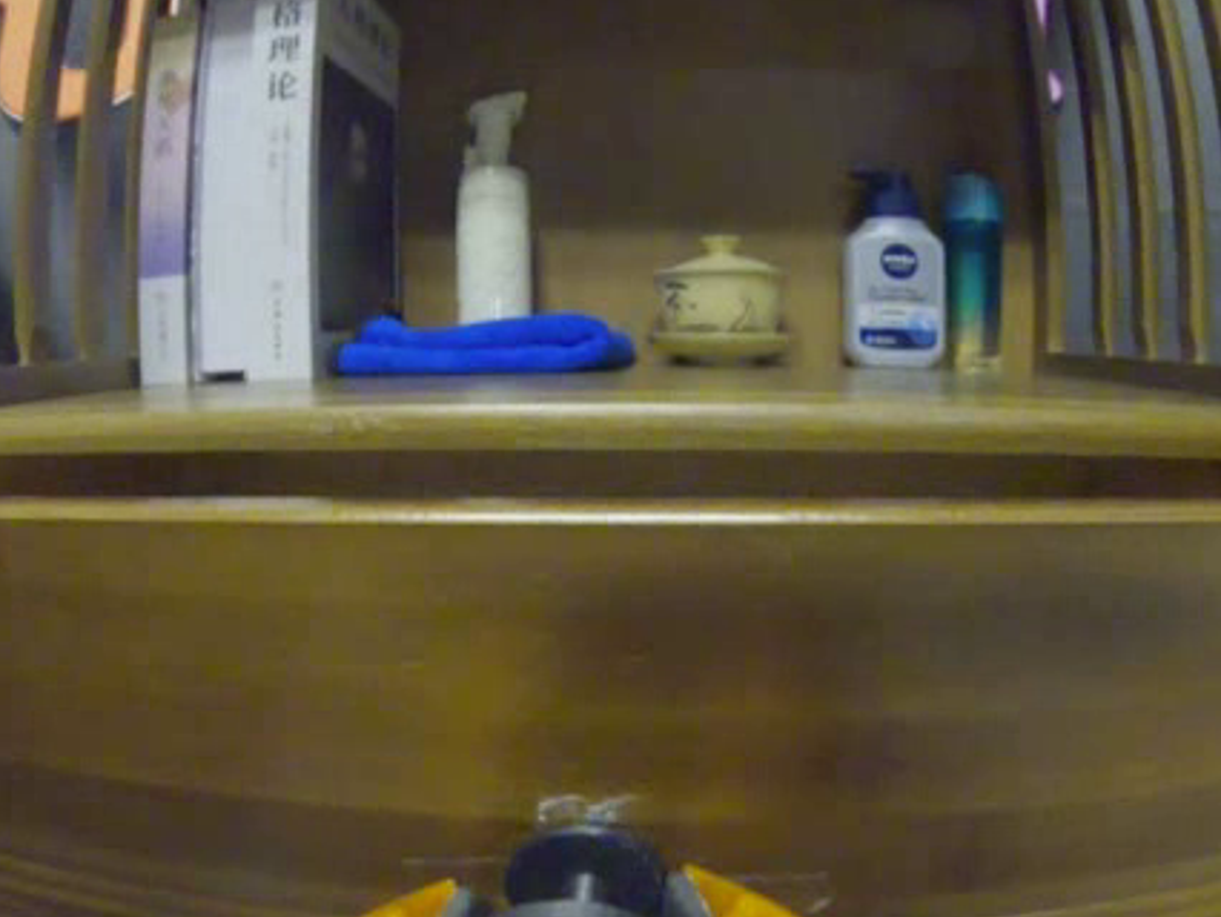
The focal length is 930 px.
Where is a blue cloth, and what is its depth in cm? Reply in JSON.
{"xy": [554, 342], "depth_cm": 43.3}
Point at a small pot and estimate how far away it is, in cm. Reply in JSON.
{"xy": [720, 285], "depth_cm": 48.2}
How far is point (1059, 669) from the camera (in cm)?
13.0
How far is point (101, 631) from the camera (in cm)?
13.7
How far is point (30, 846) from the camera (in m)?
0.147
